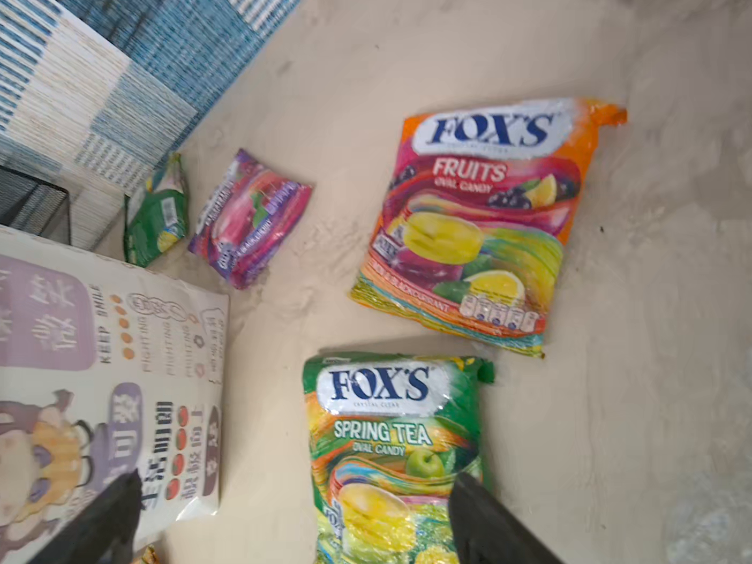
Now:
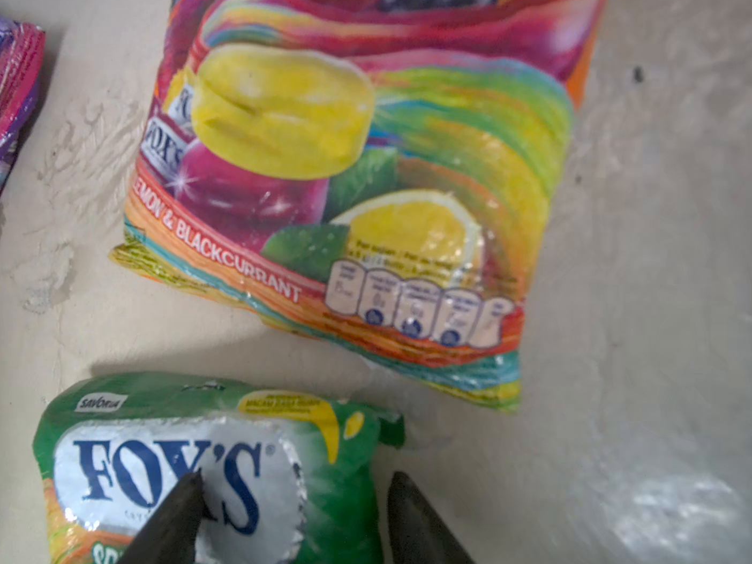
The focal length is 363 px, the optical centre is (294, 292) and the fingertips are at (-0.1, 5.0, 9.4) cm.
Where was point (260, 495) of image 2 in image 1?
[428, 384]
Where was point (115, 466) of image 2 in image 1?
[352, 381]
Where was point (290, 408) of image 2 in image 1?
[439, 357]
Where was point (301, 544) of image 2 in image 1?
[445, 401]
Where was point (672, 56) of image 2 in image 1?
[616, 223]
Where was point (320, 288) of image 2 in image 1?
[457, 305]
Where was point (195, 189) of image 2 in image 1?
[402, 265]
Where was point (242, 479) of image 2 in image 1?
[419, 379]
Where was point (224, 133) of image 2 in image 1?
[419, 245]
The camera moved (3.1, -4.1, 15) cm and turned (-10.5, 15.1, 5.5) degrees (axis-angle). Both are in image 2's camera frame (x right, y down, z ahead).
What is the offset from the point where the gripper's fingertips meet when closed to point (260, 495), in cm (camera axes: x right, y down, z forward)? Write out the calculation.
In image 1: (428, 384)
Lens distortion: small
With the camera's turn undone = (428, 384) rotated by (10.5, -15.1, -5.5) degrees = (329, 304)
Parallax in y = 304 - 495 = -191 px
Pixels from centre = 304 - 292 = 12 px
Depth = (focal length * move down - pixels from centre * move ahead) / parallax = (363 * (-4.1) - 12 * 15) / (-191) = (-1488.3 - 180) / (-191) = -1668.3 / (-191) = 8.7 cm
Right of the camera: about -0.8 cm
Down from the camera: about 4.6 cm
Offset = (right, down, depth) - fingertips = (-0.8, 4.6, 8.7) - (-0.1, 5.0, 9.4) = (-0.7, -0.4, -0.7) cm
If I closed now, would that point be between the fingertips? yes
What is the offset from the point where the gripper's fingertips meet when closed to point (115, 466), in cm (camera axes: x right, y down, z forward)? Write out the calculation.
In image 1: (352, 381)
Lens distortion: small
With the camera's turn undone = (352, 381) rotated by (10.5, -15.1, -5.5) degrees = (260, 311)
Parallax in y = 311 - 466 = -155 px
Pixels from centre = 311 - 292 = 19 px
Depth = (focal length * move down - pixels from centre * move ahead) / parallax = (363 * (-4.1) - 19 * 15) / (-155) = (-1488.3 - 285) / (-155) = -1773.3 / (-155) = 11.4 cm
Right of the camera: about -5.7 cm
Down from the camera: about 5.2 cm
Offset = (right, down, depth) - fingertips = (-5.7, 5.2, 11.4) - (-0.1, 5.0, 9.4) = (-5.6, 0.2, 2.0) cm
If I closed now, would that point be between the fingertips? no
